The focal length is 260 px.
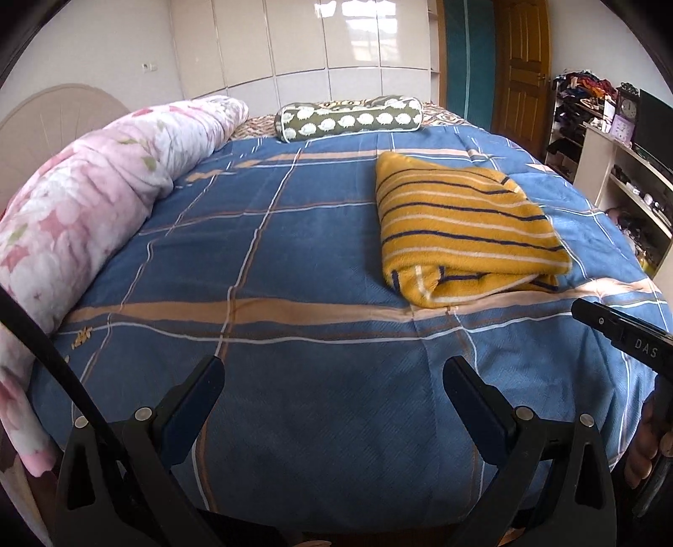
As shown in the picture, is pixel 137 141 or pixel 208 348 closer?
pixel 208 348

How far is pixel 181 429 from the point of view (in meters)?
0.064

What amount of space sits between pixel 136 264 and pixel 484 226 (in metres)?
0.471

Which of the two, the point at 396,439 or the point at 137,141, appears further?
the point at 137,141

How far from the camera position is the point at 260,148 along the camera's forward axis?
1.994 feet

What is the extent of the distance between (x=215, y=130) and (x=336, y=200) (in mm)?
560

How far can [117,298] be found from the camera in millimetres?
270

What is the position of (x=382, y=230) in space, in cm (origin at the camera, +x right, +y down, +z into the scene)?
(4.9, -5.1, 25.3)

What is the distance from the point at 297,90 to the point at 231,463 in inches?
89.97

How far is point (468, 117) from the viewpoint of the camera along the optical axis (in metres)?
2.354

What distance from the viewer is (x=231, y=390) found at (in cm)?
18.0

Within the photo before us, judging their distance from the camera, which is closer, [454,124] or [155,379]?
[155,379]

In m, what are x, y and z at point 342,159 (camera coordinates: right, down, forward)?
(0.018, -0.258, 0.505)

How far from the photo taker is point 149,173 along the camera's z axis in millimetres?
370

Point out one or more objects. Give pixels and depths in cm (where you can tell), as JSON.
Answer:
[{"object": "wooden door", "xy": [522, 62]}, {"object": "rolled pink floral quilt", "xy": [83, 201]}, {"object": "blue plaid bed cover", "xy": [293, 260], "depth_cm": 28.9}]

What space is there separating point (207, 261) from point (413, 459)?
0.306m

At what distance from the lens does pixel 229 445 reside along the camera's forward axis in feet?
0.481

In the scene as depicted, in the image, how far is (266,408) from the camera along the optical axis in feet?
0.553
